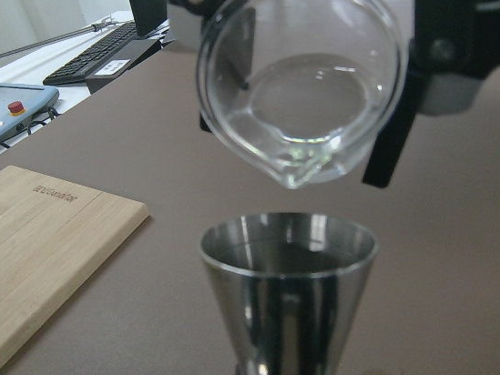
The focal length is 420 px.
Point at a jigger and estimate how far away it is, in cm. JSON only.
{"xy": [261, 286], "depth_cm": 9.2}
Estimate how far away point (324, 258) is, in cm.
13.3
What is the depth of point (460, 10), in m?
0.085
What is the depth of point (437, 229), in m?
0.383
